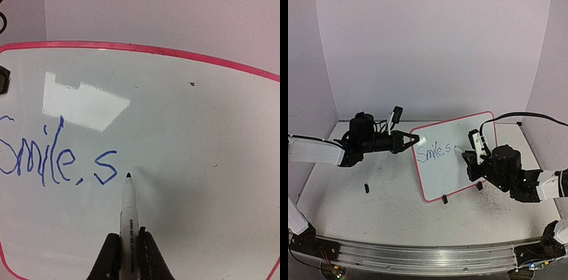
The white marker at x=129, y=213 is how far from the camera (cm)? Don't use digits. Eleven centimetres
What is the Euclidean distance between the white marker at x=129, y=213 and the board at x=220, y=146 (cm)? Don't use digits. Nine centimetres
What's the distance from my viewpoint to the board at x=220, y=146 (cm)? Don't use digits. Fifteen centimetres
camera to point x=56, y=116 distance pls
Give it in cm. Don't use digits. Fifteen centimetres
